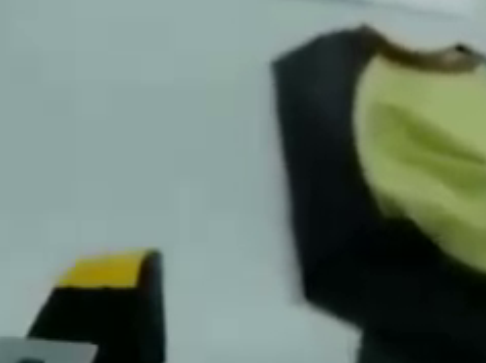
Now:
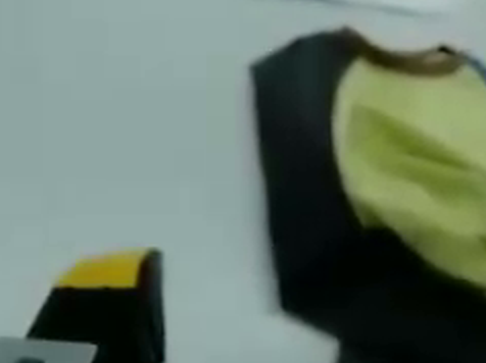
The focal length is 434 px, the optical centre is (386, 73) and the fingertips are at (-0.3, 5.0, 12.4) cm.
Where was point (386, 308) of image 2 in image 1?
[407, 299]
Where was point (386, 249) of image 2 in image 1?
[408, 240]
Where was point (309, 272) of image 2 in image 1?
[332, 263]
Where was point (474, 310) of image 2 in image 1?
out of view
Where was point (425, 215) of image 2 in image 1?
[444, 207]
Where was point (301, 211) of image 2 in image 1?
[323, 203]
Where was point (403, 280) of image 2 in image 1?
[425, 270]
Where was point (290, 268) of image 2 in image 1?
[314, 259]
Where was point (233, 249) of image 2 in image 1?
[255, 242]
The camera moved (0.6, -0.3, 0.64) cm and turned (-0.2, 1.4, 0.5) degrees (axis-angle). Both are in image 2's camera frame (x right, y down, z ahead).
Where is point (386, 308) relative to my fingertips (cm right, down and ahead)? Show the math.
In image 1: (407, 299)
Lens distortion: too large to triangulate
Depth ~ 18.7 cm
Right of the camera ~ 0.0 cm
Down from the camera ~ 11.3 cm
Offset = (right, down, depth) - fingertips = (0.0, 11.3, 18.7) - (-0.3, 5.0, 12.4) = (0.3, 6.3, 6.3) cm
Between the fingers? no
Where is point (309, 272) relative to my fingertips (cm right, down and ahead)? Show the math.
In image 1: (332, 263)
Lens distortion: too large to triangulate
Depth ~ 18.4 cm
Right of the camera ~ -3.6 cm
Down from the camera ~ 9.2 cm
Offset = (right, down, depth) - fingertips = (-3.6, 9.2, 18.4) - (-0.3, 5.0, 12.4) = (-3.3, 4.2, 6.0) cm
Between the fingers? no
